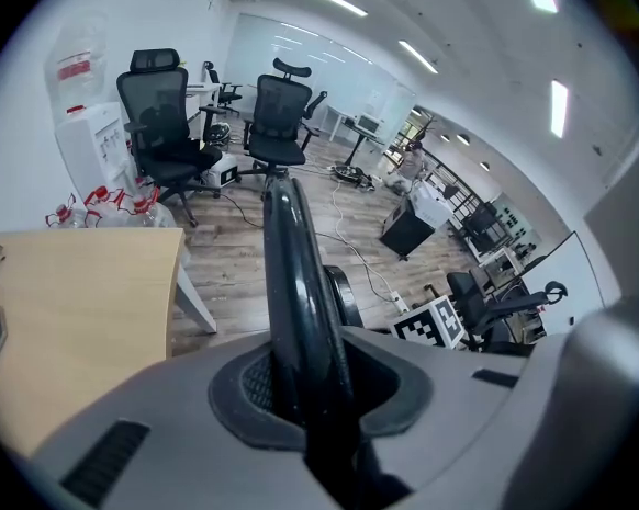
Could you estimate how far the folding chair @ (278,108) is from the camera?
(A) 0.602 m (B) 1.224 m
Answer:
B
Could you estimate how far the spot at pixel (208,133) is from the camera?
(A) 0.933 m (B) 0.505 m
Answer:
A
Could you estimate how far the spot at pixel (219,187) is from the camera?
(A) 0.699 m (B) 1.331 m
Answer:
B
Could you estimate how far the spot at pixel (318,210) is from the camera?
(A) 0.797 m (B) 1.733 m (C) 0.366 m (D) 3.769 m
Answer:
B
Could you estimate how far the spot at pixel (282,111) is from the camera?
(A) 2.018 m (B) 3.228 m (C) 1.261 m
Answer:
C
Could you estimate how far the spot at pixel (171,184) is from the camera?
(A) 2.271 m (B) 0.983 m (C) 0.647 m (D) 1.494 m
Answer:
B
